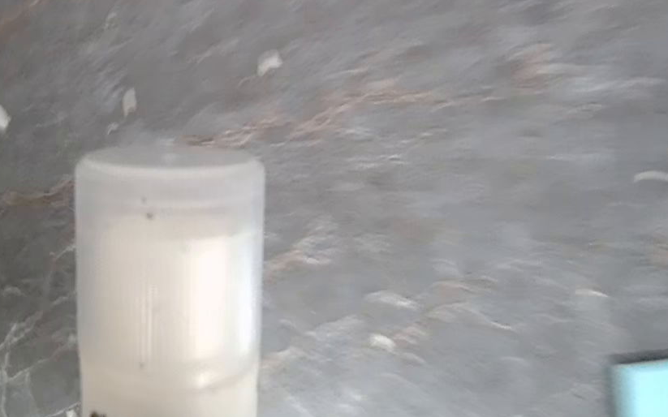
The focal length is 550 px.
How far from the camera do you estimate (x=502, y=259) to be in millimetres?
182

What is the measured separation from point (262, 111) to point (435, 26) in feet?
0.187

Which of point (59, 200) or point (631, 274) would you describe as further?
point (631, 274)

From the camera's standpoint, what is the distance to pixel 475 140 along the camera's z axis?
178 mm

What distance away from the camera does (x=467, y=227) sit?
0.583 feet

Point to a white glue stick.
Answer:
[170, 329]

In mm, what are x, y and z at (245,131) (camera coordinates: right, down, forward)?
(-25, -20, 150)

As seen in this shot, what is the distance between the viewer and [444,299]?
17.5 cm

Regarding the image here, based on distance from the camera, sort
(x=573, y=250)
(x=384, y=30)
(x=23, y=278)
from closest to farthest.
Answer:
(x=23, y=278) → (x=384, y=30) → (x=573, y=250)

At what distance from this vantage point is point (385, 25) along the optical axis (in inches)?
6.58

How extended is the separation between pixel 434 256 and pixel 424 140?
0.032 metres

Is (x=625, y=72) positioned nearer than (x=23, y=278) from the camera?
No

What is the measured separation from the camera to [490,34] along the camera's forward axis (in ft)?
0.591

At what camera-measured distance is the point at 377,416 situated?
6.57 inches

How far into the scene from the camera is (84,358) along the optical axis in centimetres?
6.3

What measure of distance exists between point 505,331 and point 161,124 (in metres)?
0.116

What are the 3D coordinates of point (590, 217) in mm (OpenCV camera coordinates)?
(72, 2, 193)

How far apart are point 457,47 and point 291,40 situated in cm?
5.0
